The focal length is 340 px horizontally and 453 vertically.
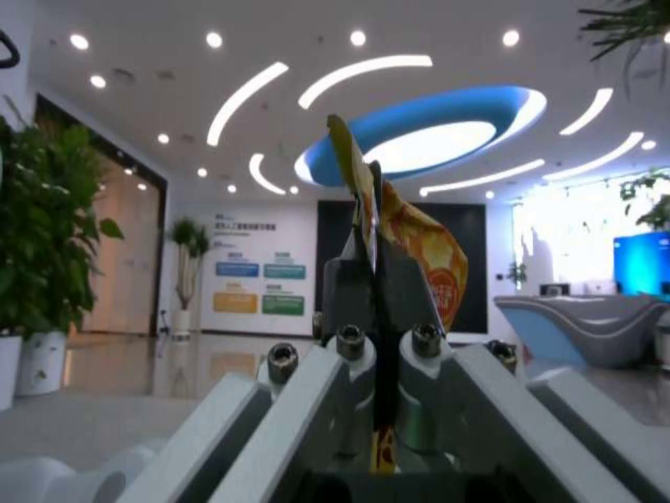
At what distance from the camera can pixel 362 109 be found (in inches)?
182.33

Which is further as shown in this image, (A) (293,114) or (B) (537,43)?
(A) (293,114)

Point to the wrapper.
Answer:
[412, 244]

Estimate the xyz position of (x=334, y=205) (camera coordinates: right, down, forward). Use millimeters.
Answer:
(-14, -789, 7407)

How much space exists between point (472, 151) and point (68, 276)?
5.363 m

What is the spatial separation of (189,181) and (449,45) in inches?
224.11

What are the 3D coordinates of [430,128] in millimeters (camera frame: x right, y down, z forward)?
(1397, -1360, 4910)

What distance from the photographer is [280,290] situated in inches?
265.69

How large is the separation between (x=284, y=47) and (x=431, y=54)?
1.618 m

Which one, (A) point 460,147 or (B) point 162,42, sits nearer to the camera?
(B) point 162,42

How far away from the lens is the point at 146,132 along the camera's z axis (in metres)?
5.417

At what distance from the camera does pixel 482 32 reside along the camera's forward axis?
11.088ft

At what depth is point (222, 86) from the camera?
434.2 cm

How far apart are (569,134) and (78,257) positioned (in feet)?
20.127

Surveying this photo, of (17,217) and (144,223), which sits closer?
(17,217)

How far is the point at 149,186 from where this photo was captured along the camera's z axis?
6.499 metres

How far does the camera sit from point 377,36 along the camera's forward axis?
11.484ft

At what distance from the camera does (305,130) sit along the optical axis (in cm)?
517.9
